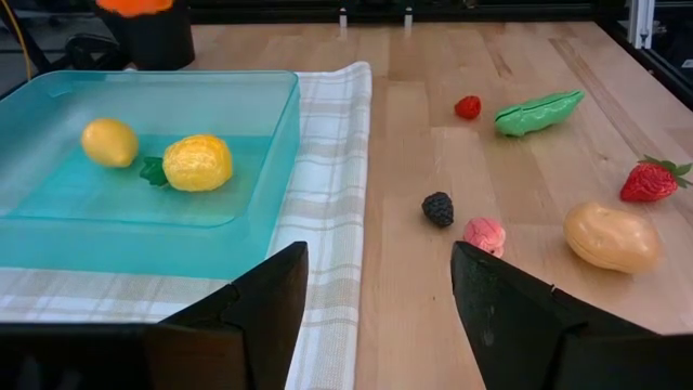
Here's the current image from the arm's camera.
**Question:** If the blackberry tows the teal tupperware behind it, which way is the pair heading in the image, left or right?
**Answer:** right

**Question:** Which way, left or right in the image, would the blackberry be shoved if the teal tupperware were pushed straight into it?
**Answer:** right

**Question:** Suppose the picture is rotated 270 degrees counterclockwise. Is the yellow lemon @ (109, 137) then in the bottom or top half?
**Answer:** top

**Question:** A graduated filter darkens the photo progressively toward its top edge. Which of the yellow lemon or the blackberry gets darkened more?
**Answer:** the yellow lemon

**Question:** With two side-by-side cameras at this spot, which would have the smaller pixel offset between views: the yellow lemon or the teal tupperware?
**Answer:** the yellow lemon

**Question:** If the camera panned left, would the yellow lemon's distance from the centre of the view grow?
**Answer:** no

